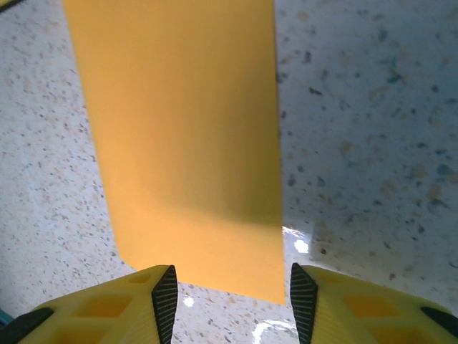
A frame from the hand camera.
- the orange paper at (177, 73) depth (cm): 10.7
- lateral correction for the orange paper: left
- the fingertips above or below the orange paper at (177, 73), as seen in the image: below
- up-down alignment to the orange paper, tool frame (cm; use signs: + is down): -6.0
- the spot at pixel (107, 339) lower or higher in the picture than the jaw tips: lower
